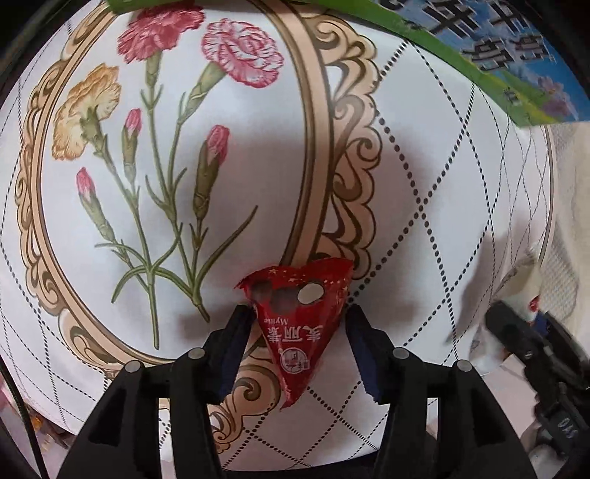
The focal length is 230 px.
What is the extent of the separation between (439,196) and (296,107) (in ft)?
0.27

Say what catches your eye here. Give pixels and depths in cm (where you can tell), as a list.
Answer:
- box (498, 55)
- red triangular snack packet (299, 317): 8.9 cm

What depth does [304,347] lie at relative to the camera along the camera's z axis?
9.1cm

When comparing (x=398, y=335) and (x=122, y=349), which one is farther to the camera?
(x=398, y=335)

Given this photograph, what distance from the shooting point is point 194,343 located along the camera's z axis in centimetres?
9.2

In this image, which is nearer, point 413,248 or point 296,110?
point 296,110

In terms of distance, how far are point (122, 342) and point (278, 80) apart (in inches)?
5.39

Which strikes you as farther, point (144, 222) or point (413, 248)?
point (413, 248)

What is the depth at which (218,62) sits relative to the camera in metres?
0.06

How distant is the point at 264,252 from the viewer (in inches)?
3.56

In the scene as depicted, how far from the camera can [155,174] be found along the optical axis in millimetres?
68

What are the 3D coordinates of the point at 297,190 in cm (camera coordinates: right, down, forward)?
(0.0, -2.3, 8.4)

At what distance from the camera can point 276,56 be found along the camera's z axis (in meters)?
0.07

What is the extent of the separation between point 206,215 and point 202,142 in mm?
28

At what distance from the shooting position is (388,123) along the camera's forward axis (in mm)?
82

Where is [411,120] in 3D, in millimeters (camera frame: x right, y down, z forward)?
(54, -61, 84)

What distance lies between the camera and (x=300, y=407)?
0.12 m

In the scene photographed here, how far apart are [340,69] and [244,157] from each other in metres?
0.06
